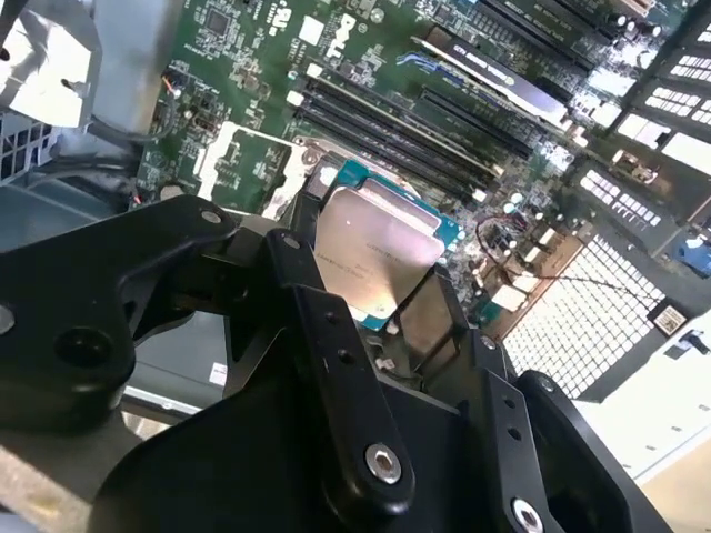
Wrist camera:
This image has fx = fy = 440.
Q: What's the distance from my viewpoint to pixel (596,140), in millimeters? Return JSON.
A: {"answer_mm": 311}
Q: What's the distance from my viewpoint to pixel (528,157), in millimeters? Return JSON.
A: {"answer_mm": 307}
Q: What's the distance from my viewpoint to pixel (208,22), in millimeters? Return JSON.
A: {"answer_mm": 271}
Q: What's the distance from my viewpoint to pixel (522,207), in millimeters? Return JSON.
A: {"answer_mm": 335}
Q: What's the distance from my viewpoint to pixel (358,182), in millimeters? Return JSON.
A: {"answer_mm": 133}
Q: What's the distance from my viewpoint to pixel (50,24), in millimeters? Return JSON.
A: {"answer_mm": 198}
